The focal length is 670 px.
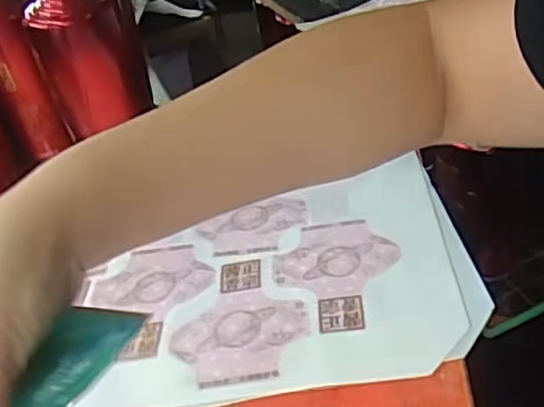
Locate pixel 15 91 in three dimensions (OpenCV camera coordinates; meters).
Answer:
(-0.235, -0.104, 0.611)

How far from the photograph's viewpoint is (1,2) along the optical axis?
58.4 centimetres

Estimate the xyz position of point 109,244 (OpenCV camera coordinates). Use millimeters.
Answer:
(-71, 17, 299)

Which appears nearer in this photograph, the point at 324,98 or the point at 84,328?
the point at 84,328

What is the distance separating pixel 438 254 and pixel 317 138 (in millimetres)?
177

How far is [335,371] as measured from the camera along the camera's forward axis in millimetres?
406

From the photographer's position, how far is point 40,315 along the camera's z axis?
0.877 ft

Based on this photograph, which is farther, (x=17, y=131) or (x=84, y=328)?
(x=17, y=131)

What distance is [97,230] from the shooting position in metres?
0.288

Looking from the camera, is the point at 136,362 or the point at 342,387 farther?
the point at 136,362

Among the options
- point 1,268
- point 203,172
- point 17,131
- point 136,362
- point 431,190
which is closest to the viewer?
point 1,268

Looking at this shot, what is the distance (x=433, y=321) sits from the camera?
419 millimetres

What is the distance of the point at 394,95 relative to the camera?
1.062ft

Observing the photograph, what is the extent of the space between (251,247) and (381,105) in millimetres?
211

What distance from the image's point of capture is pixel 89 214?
28.2cm

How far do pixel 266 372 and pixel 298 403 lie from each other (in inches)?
1.17

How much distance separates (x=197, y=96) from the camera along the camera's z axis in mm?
319

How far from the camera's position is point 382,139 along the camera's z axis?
34.7 centimetres

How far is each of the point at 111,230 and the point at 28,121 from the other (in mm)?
387

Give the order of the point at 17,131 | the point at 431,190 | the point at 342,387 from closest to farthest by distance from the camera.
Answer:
1. the point at 342,387
2. the point at 431,190
3. the point at 17,131

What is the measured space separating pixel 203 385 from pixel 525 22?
0.903 feet

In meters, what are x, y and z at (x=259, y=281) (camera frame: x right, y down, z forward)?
(-0.008, 0.053, 0.479)

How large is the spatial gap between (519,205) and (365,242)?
250mm
